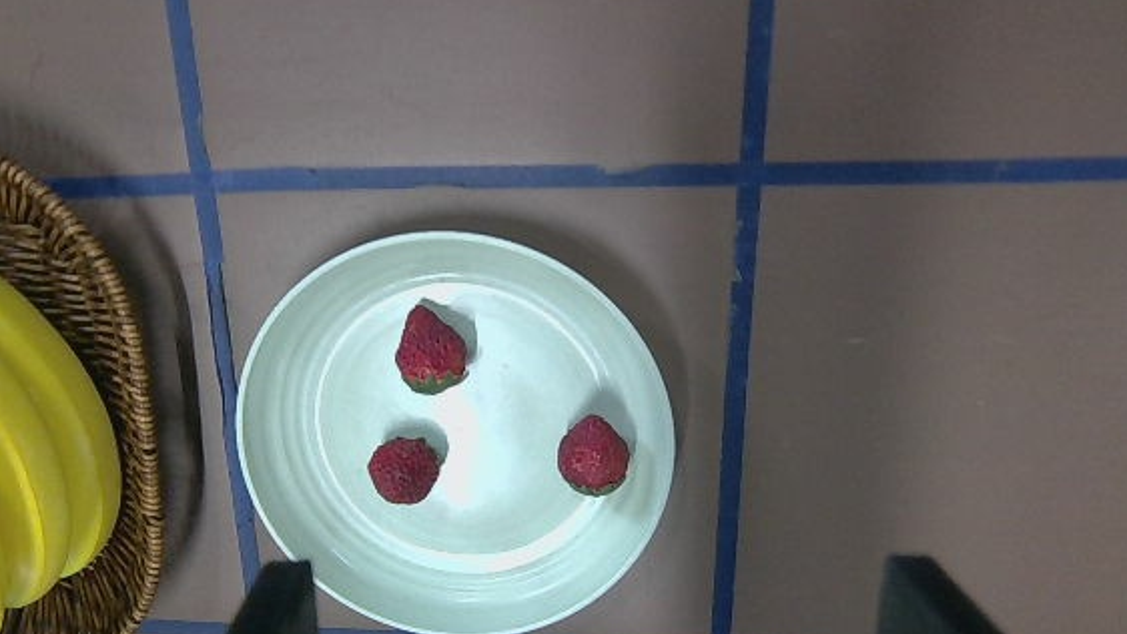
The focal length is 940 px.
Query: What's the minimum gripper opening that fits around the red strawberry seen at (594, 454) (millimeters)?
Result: 31 millimeters.
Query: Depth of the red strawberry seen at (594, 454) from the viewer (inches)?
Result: 16 inches.
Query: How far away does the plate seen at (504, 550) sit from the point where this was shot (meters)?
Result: 0.45 meters.
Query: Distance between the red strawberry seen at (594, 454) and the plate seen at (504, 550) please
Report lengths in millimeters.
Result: 79 millimeters.
